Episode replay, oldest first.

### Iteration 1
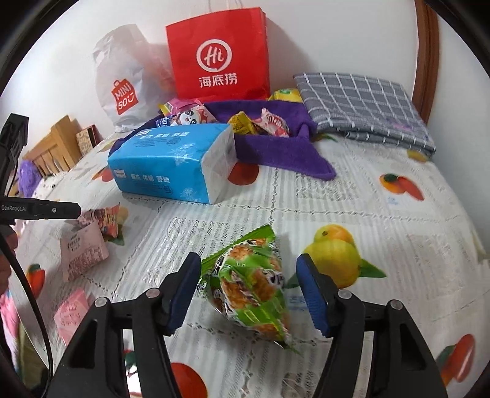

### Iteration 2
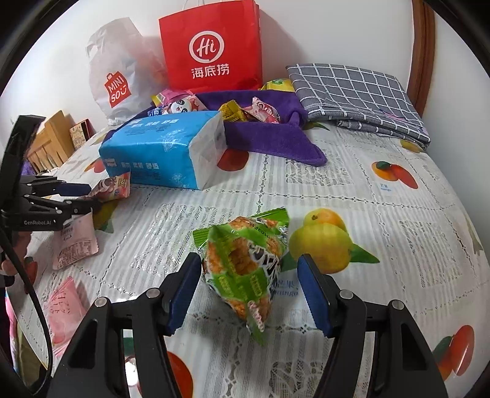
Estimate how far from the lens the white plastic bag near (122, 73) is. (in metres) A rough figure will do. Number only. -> 0.31
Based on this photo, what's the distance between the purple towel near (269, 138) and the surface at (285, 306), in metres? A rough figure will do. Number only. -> 0.19
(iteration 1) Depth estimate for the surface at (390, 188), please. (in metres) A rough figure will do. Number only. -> 0.20
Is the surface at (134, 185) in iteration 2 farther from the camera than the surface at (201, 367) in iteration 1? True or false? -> True.
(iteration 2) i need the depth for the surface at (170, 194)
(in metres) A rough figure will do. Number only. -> 0.19
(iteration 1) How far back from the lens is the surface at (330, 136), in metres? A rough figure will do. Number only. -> 0.30
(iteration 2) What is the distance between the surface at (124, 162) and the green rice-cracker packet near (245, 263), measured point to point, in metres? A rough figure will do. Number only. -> 0.20
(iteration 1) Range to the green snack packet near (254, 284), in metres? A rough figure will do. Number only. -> 0.08
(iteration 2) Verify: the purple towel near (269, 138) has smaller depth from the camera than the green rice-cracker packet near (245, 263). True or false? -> False.
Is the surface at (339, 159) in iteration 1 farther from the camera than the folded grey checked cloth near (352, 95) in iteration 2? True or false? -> False.
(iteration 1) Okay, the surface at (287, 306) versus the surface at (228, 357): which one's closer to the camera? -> surface at (228, 357)
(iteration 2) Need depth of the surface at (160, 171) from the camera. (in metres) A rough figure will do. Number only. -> 0.19
